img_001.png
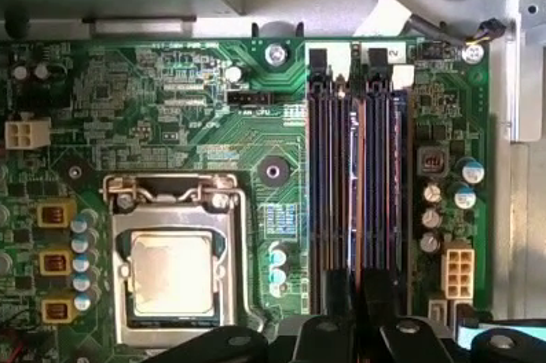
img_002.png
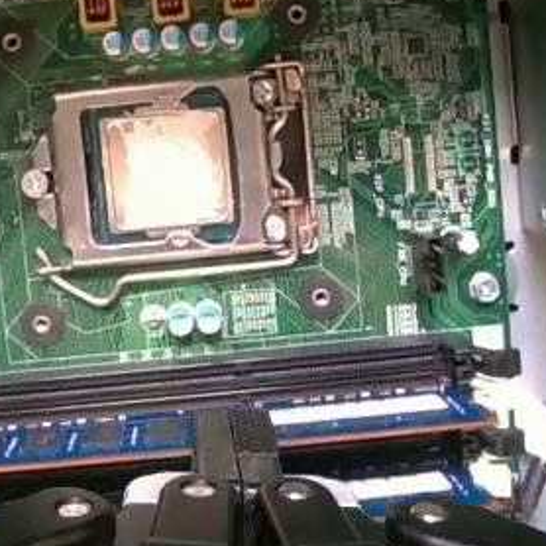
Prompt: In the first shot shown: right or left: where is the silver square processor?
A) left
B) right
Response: A) left

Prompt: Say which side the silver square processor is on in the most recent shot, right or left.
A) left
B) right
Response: A) left

